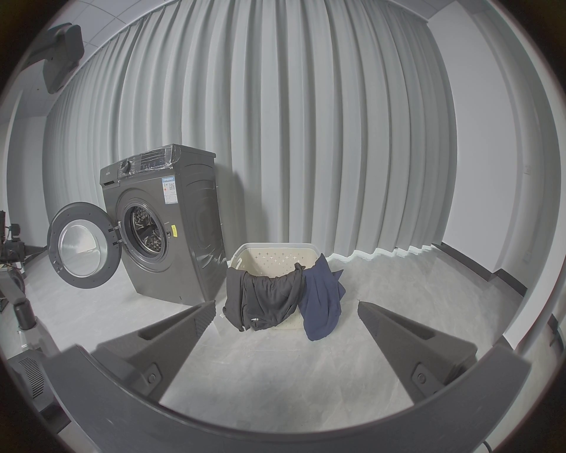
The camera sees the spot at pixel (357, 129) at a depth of 0.929m.
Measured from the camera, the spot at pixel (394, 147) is 0.992m away.
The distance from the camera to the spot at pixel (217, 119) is 0.882m.
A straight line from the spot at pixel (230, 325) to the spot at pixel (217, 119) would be 1.276m long.
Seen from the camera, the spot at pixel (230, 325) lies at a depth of 0.674m.
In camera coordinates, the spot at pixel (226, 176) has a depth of 1.053m.
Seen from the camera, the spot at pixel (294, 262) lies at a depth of 0.801m.
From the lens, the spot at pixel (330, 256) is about 1.288m away.
